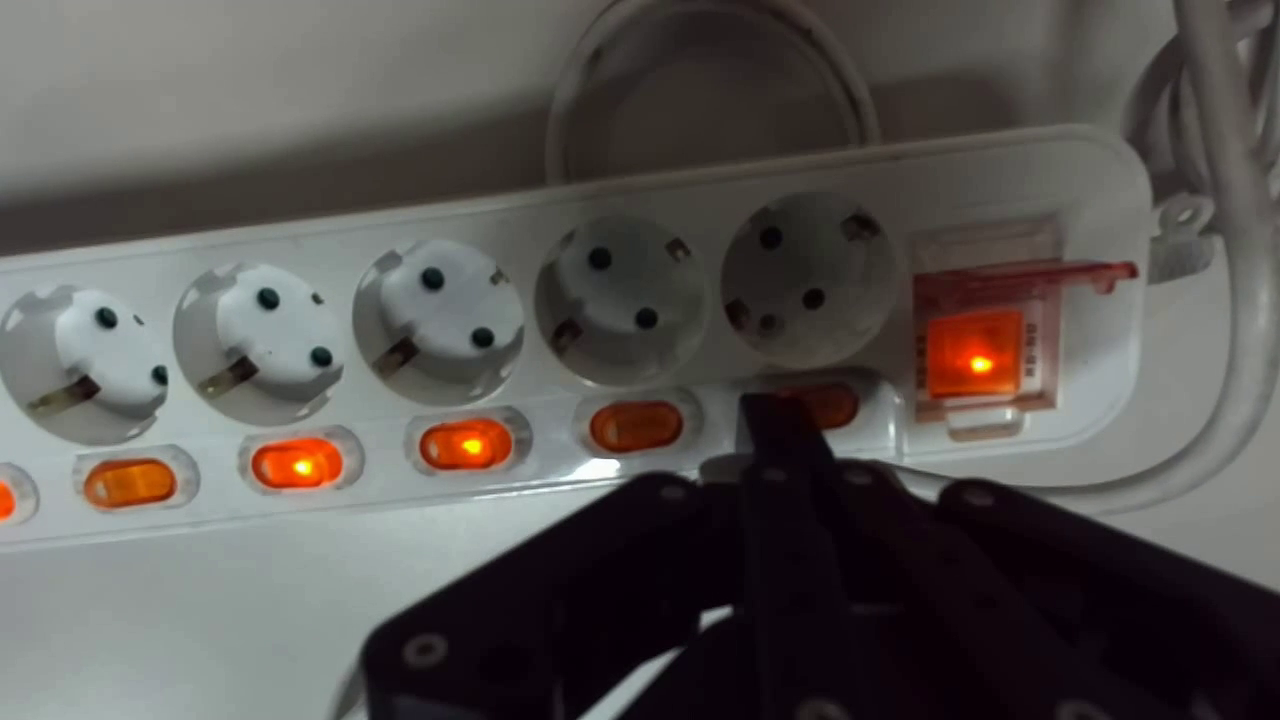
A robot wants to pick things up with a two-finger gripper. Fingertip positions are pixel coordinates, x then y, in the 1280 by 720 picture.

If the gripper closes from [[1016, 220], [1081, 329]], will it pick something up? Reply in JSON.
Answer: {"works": true}

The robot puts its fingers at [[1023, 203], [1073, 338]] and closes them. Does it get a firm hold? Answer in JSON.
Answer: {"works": true}

